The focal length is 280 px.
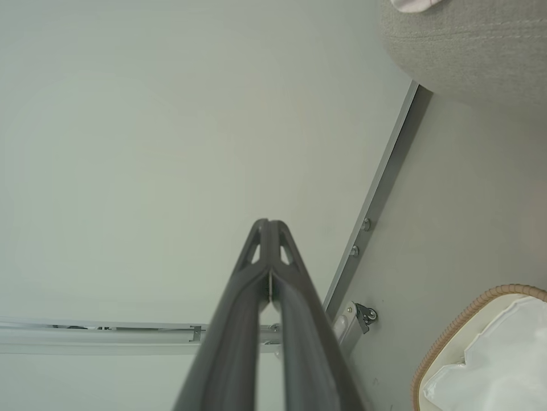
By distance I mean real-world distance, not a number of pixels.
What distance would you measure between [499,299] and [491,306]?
18mm

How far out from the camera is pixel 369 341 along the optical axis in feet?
2.641

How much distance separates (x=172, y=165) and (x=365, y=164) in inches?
18.31

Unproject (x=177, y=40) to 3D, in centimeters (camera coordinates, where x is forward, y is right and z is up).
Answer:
(51.4, -18.1, 31.2)

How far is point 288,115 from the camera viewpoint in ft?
2.020

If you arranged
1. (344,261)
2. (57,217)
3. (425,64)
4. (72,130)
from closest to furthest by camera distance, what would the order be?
(425,64)
(72,130)
(57,217)
(344,261)

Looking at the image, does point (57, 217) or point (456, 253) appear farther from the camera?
point (57, 217)

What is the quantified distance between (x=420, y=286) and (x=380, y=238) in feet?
0.603

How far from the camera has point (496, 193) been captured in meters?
0.500

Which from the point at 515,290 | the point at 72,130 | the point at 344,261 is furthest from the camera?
the point at 344,261

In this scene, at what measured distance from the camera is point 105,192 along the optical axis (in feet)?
2.047

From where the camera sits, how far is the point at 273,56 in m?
0.555

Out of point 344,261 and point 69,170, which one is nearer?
point 69,170

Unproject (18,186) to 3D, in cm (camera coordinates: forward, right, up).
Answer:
(57.9, -56.7, 4.3)

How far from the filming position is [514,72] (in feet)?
0.633

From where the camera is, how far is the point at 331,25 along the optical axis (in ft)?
1.790

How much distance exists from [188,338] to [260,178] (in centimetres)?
54.2

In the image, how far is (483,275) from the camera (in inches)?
20.05

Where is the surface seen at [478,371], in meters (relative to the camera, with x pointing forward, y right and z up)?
(0.404, 0.296, -0.239)

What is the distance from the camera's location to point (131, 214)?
0.662 metres

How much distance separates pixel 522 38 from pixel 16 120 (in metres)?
0.759

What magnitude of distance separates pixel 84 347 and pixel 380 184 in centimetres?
95.0
